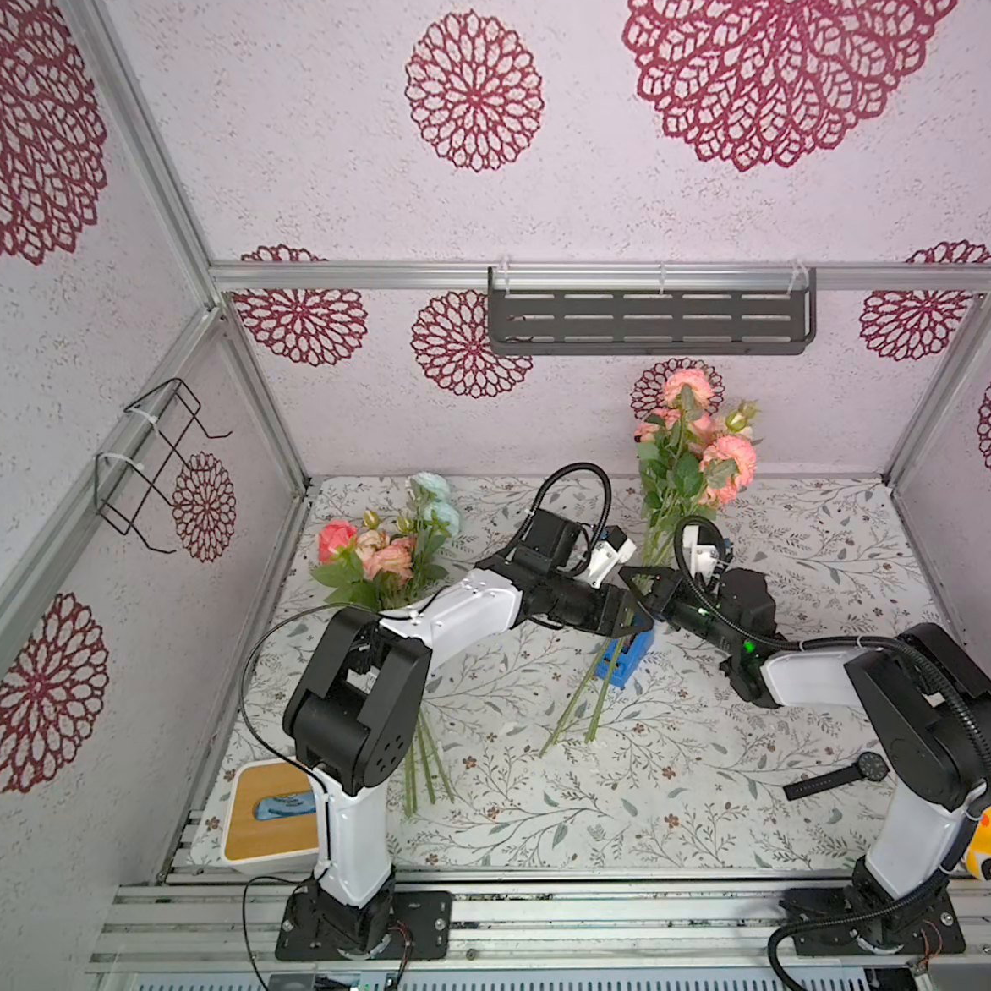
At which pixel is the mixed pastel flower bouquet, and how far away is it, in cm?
(392, 559), 100.9 cm
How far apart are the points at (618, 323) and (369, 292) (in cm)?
39.3
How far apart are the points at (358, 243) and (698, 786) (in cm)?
92.1
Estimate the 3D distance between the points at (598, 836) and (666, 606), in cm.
31.3
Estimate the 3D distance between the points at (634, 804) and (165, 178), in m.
1.033
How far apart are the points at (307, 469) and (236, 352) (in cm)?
28.9
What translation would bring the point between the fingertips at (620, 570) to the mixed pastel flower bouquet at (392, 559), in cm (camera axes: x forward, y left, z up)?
10.3, 35.7, 1.2
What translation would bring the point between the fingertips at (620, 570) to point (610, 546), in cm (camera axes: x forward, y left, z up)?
-6.2, 1.9, 3.5
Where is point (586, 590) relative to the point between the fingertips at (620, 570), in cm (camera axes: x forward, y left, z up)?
-8.7, 5.1, -2.2
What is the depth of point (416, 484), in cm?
109.2
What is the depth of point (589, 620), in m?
0.818
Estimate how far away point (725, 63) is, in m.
0.760
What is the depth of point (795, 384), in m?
1.127
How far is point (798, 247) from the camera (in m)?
0.936
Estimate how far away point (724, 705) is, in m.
0.941
